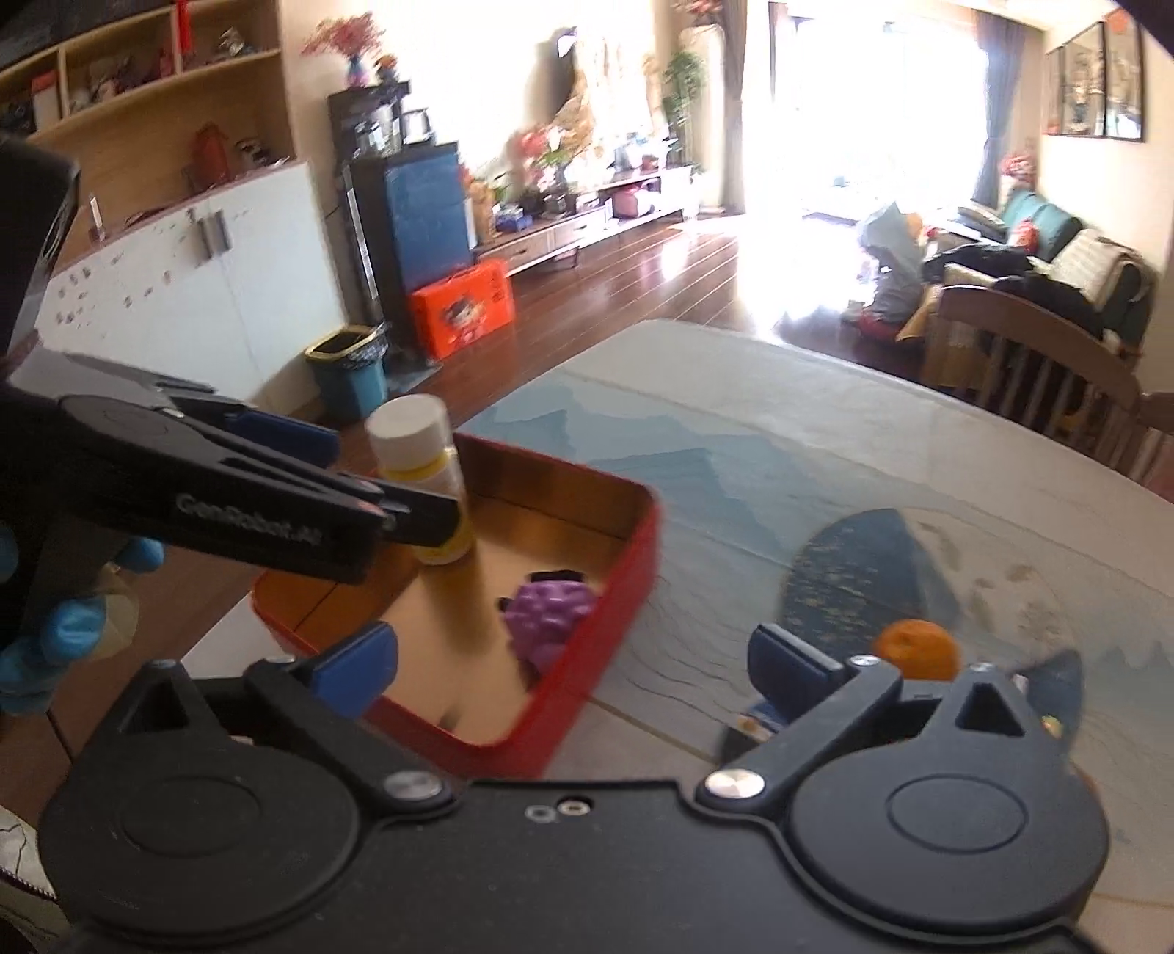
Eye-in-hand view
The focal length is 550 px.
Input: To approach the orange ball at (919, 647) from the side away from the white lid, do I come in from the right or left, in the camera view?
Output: right
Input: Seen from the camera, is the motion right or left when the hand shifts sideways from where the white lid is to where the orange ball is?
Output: right
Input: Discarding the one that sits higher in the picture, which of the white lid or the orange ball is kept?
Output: the orange ball
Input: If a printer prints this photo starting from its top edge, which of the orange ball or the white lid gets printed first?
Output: the white lid
